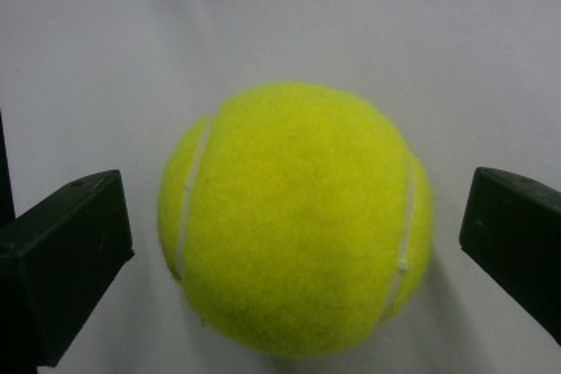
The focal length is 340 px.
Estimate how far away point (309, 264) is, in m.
0.06
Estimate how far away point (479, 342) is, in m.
0.11
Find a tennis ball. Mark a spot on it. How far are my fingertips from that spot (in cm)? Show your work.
Where the fingertips would meet: pixel (297, 206), depth ~ 11.2 cm
Tennis ball: pixel (295, 198), depth ~ 6.1 cm
Forward = object depth - fingertip depth = 6.1 - 11.2 = -5.1 cm
Right of the fingertips ~ -0.4 cm
Down from the fingertips ~ -0.4 cm
Distance = sqrt(forward**2 + right**2 + down**2) = sqrt((-5.1)**2 + (-0.4)**2 + (-0.4)**2) = 5.1 cm
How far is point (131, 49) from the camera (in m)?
0.16
